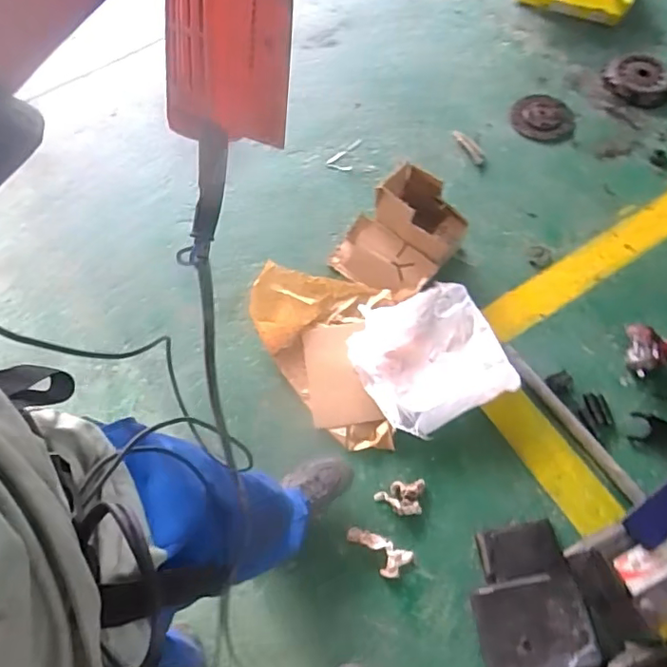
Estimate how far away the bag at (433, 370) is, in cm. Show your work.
Endpoints: (361, 307), (431, 434)
Real span ≈ 36.7 cm
Apparent span = √((431 − 361)² + (434 − 307)²) = 145 px
Focal length ≈ 550 px
Depth = focal length × real span / apparent span = 550 × 36.7 / 145 = 139.2 cm
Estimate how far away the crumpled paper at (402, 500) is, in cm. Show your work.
Endpoints: (373, 495), (423, 494)
Real span ≈ 11.6 cm
Apparent span = √((423 − 373)² + (495 − 494)²) = 50 px
Depth = focal length × real span / apparent span = 550 × 11.6 / 50 = 127.6 cm
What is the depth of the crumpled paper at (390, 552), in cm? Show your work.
Endpoints: (347, 530), (410, 563)
Real span ≈ 15.5 cm
Apparent span = √((410 − 347)² + (563 − 530)²) = 71 px
Depth = focal length × real span / apparent span = 550 × 15.5 / 71 = 120.1 cm
